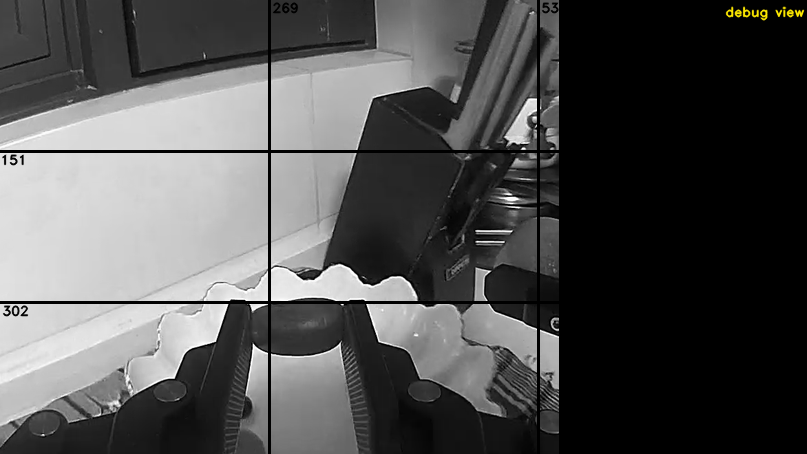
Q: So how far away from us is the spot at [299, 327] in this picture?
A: 11.6 cm
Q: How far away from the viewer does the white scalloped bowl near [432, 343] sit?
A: 34.2 cm
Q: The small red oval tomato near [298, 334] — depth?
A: 11.5 cm
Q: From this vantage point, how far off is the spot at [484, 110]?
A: 27.8 cm
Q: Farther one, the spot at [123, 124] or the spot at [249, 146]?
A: the spot at [249, 146]
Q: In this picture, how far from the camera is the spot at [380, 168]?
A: 37.4 cm
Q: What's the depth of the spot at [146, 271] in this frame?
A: 40.1 cm
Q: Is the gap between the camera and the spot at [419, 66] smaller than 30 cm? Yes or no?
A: no
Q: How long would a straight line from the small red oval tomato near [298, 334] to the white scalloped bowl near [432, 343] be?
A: 26.9 cm
